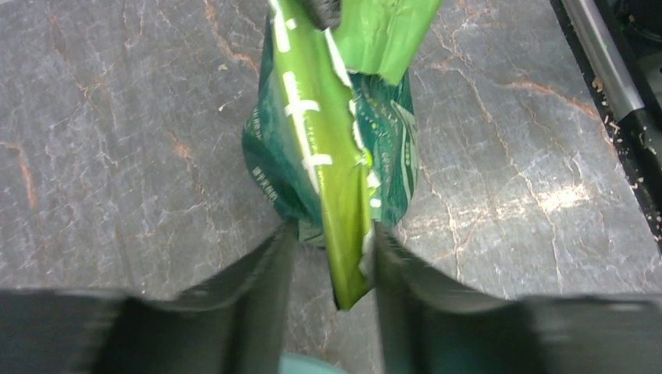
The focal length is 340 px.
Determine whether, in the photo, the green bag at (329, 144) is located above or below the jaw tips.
above
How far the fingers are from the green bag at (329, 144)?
1.8 inches
